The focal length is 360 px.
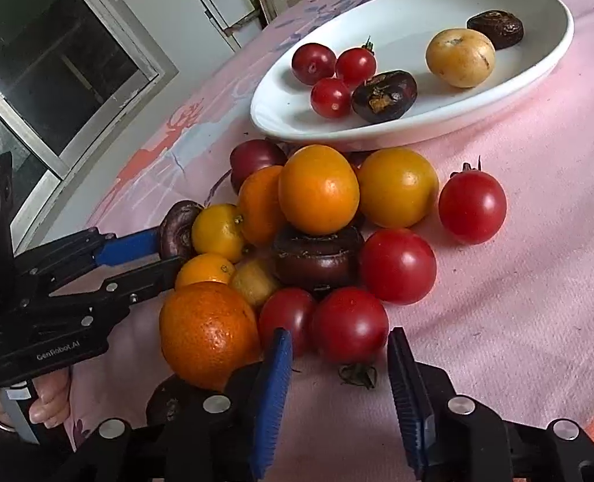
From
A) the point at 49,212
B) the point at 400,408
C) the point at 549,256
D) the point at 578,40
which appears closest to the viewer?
the point at 400,408

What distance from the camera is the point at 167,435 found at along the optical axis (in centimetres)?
6.5

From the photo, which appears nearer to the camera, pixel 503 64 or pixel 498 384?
pixel 498 384

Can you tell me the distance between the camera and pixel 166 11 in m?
1.17

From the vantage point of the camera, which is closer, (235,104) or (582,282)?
(582,282)

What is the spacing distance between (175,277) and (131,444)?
0.14 metres

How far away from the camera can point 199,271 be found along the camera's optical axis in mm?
176

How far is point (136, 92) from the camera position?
127.0 centimetres

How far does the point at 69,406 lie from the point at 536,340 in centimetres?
28.5

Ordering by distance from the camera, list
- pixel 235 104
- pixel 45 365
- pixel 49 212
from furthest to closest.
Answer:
pixel 49 212 → pixel 235 104 → pixel 45 365

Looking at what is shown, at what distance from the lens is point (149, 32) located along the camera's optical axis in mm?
1154

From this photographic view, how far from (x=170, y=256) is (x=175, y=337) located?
9.0cm

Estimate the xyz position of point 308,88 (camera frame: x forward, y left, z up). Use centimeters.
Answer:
(29.6, -0.7, 13.5)

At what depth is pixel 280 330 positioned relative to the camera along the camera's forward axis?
117 mm

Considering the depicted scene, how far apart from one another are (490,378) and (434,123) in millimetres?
113

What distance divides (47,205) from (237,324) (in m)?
1.32

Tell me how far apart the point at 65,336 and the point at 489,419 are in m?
0.17

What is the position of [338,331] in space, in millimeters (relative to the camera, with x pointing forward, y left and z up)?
(122, -14, -32)

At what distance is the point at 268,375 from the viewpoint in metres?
0.09

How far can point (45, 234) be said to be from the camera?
1.04m

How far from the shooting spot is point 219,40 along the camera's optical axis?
4.456 feet

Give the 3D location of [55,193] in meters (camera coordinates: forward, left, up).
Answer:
(1.096, 0.905, 0.177)

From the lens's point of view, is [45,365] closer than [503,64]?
Yes
